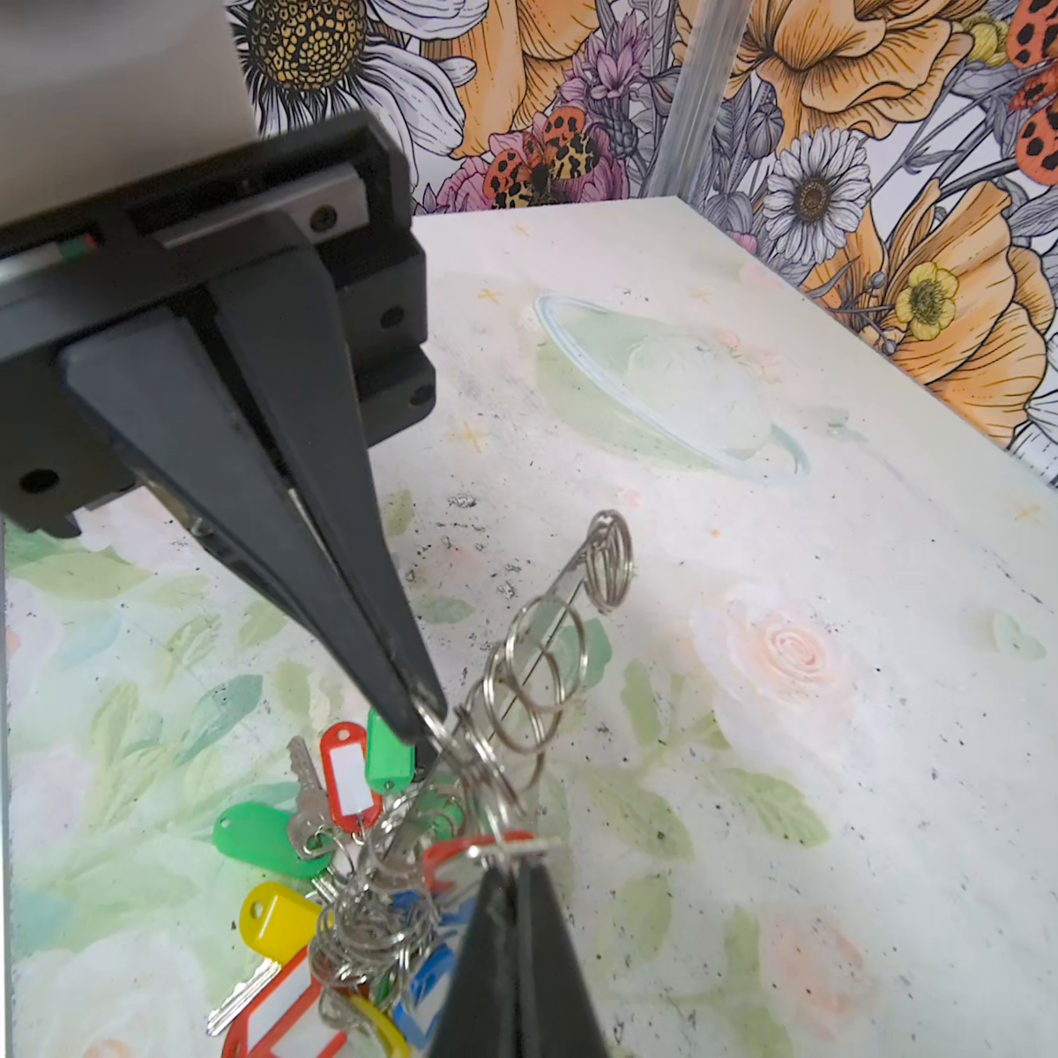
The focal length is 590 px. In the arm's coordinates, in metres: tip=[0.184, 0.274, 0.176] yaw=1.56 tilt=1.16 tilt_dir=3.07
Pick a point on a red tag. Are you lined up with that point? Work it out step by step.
Red tag: at (358, 806)
Where the gripper would land if lowered straight down: (451, 1007)
Gap right in the picture: about -0.045 m
Gap up in the picture: about 0.069 m
Picture right, in the arm's axes = (cos(yaw), sin(yaw)) = (cos(1.56), sin(1.56)) = (0.011, 1.000)
Picture up, in the arm's axes = (-sin(yaw), cos(yaw)) = (-1.000, 0.011)
Move = gap right * picture right + gap up * picture up = -0.045 * (0.011, 1.000) + 0.069 * (-1.000, 0.011) = (-0.069, -0.044) m
New position = tip + move = (0.184, 0.274) + (-0.069, -0.044) = (0.115, 0.230) m
Distance to move = sqrt((-0.069)^2 + (-0.044)^2) = 0.082 m
Lined up (within 0.02 m)? 0.082 >= 0.02, so no
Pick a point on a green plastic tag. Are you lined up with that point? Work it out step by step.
Green plastic tag: at (252, 828)
Where the gripper would land if lowered straight down: (451, 1007)
Gap right in the picture: about -0.087 m
Gap up in the picture: about 0.058 m
Picture right, in the arm's axes = (cos(yaw), sin(yaw)) = (cos(1.56), sin(1.56)) = (0.011, 1.000)
Picture up, in the arm's axes = (-sin(yaw), cos(yaw)) = (-1.000, 0.011)
Move = gap right * picture right + gap up * picture up = -0.087 * (0.011, 1.000) + 0.058 * (-1.000, 0.011) = (-0.059, -0.086) m
New position = tip + move = (0.184, 0.274) + (-0.059, -0.086) = (0.125, 0.188) m
Distance to move = sqrt((-0.059)^2 + (-0.086)^2) = 0.104 m
Lined up (within 0.02 m)? 0.104 >= 0.02, so no
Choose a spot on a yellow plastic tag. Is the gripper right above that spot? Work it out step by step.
Yellow plastic tag: at (276, 920)
Where the gripper would land if lowered straight down: (451, 1007)
Gap right in the picture: about -0.066 m
Gap up in the picture: about 0.023 m
Picture right, in the arm's axes = (cos(yaw), sin(yaw)) = (cos(1.56), sin(1.56)) = (0.011, 1.000)
Picture up, in the arm's axes = (-sin(yaw), cos(yaw)) = (-1.000, 0.011)
Move = gap right * picture right + gap up * picture up = -0.066 * (0.011, 1.000) + 0.023 * (-1.000, 0.011) = (-0.024, -0.066) m
New position = tip + move = (0.184, 0.274) + (-0.024, -0.066) = (0.160, 0.208) m
Distance to move = sqrt((-0.024)^2 + (-0.066)^2) = 0.070 m
Lined up (within 0.02 m)? 0.070 >= 0.02, so no
